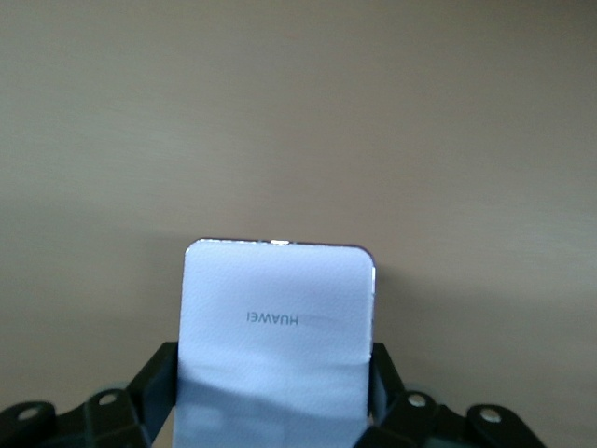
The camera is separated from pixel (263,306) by 0.135 metres.
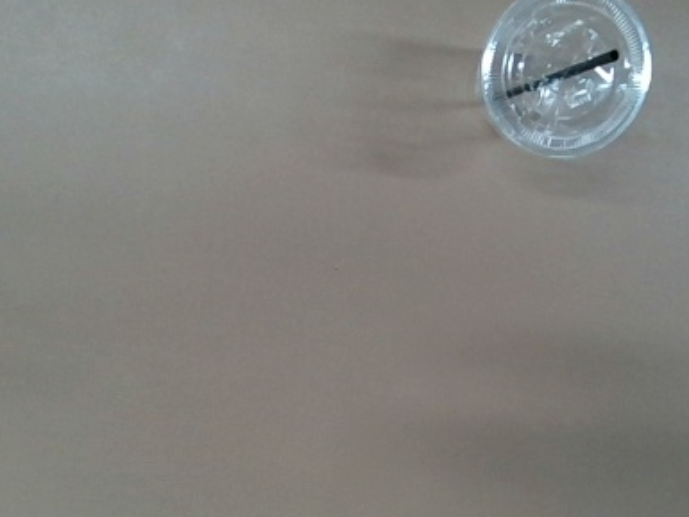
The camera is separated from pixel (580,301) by 0.570 metres.
